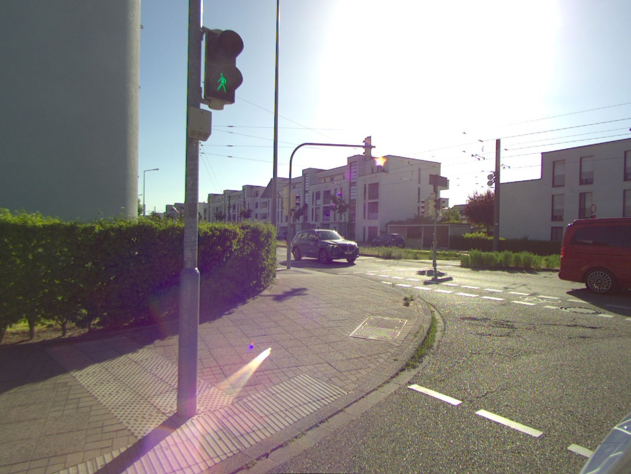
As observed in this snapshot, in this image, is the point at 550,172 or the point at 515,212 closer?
the point at 550,172

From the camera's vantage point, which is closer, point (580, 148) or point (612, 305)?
point (612, 305)

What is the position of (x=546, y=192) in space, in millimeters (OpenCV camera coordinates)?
(22412, -3865, 35106)

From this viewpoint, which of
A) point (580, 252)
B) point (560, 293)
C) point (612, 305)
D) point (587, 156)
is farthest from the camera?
point (587, 156)

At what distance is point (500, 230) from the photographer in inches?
1537

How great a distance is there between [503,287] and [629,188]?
2810 centimetres

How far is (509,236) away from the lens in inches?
1510

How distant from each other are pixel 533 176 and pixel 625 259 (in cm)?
3075

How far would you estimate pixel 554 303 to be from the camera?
822 centimetres

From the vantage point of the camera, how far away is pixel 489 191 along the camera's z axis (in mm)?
45687

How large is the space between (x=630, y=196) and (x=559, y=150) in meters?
6.79

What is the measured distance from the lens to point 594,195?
31.8m

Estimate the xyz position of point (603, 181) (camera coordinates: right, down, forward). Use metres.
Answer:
(24.54, -4.37, 31.11)

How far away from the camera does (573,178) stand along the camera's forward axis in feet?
108

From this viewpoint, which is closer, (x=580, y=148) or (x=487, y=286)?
(x=487, y=286)

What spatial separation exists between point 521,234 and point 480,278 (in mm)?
29732

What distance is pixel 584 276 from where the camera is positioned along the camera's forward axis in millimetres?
10131

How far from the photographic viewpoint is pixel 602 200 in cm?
3109

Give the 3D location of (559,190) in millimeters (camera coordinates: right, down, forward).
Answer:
(22917, -3927, 34041)

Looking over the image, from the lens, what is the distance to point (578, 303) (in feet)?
26.8

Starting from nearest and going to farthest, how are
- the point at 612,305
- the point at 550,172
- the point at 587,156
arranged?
the point at 612,305 < the point at 587,156 < the point at 550,172

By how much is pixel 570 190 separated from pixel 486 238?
7.74 metres

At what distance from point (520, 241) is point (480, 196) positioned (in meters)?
15.3
